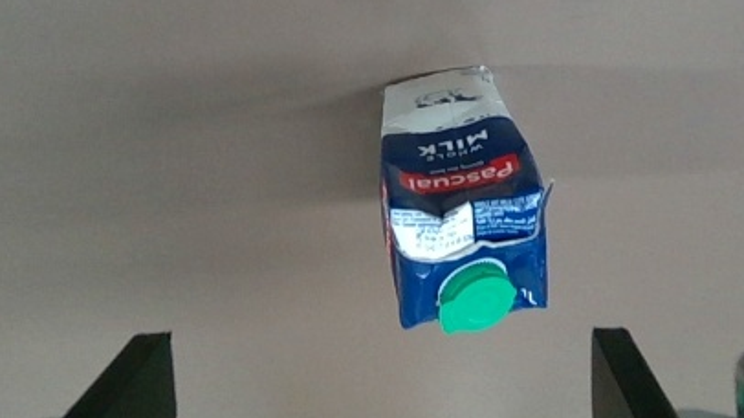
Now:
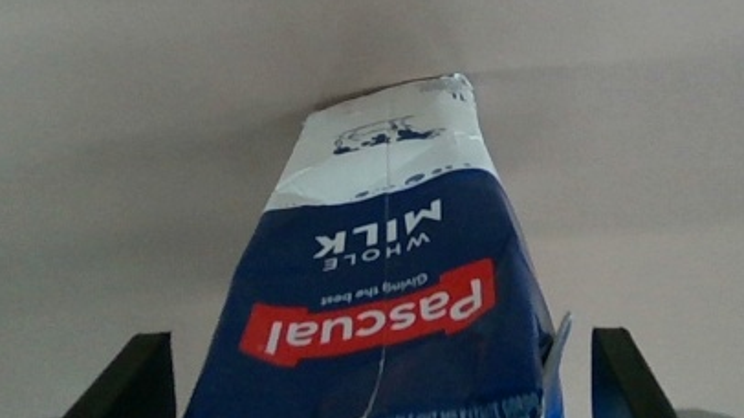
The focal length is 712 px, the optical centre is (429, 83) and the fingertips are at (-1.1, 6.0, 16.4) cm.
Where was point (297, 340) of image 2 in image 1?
[423, 185]
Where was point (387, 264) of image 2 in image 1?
[461, 158]
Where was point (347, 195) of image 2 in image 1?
[430, 128]
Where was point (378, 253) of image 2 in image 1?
[455, 154]
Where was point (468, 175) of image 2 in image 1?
[498, 119]
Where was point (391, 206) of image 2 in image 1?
[457, 133]
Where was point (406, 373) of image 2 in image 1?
[480, 191]
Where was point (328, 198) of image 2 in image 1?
[420, 130]
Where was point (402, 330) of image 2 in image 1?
[474, 182]
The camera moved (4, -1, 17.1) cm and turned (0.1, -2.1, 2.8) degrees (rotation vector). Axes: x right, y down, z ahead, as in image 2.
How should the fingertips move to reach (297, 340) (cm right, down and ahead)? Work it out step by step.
Same point in image 1: (423, 185)
Lens distortion: small
Corrected for the turn = (423, 185) rotated by (-0.1, 2.1, -2.8) degrees = (454, 186)
Parallax in x = 454 - 297 = 157 px
Pixels from centre = 454 - 429 = 25 px
Depth = (focal length · move right - pixels from centre · move ahead) / parallax = (712 · 4 - 25 · 17.1) / 157 = (2848 - 427.5) / 157 = 2420.5 / 157 = 15.4 cm
Right of the camera = (x - centre x) · depth / focal length = (297 - 429) · 15.4 / 712 = -2.9 cm
Down from the camera = (y - centre y) · depth / focal length = (340 - 83) · 15.4 / 712 = 5.6 cm
From the fingertips = (right, down, depth) - fingertips = (-2.9, 5.6, 15.4) - (-1.1, 6.0, 16.4) = (-1.8, -0.4, -1.0) cm
Between the fingers? yes
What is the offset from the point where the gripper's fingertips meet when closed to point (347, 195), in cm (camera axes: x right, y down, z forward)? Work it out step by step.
Same point in image 1: (430, 128)
Lens distortion: small
Corrected for the turn = (430, 128) rotated by (-0.1, 2.1, -2.8) degrees = (458, 129)
Parallax in x = 458 - 347 = 111 px
Pixels from centre = 458 - 429 = 29 px
Depth = (focal length · move right - pixels from centre · move ahead) / parallax = (712 · 4 - 29 · 17.1) / 111 = (2848 - 495.9) / 111 = 2352.1 / 111 = 21.2 cm
Right of the camera = (x - centre x) · depth / focal length = (347 - 429) · 21.2 / 712 = -2.4 cm
Down from the camera = (y - centre y) · depth / focal length = (195 - 83) · 21.2 / 712 = 3.3 cm
From the fingertips = (right, down, depth) - fingertips = (-2.4, 3.3, 21.2) - (-1.1, 6.0, 16.4) = (-1.3, -2.7, 4.8) cm
Between the fingers? no
